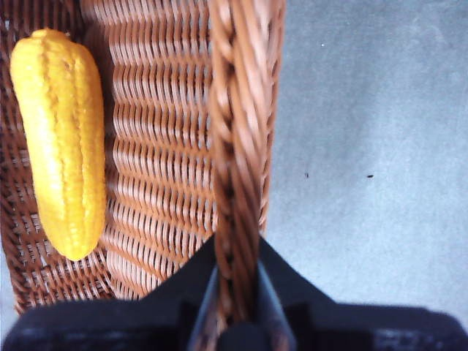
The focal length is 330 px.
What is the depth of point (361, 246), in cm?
29.6
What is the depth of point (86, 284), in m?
0.24
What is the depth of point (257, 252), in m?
0.10
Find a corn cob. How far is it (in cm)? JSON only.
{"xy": [63, 142], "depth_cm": 19.1}
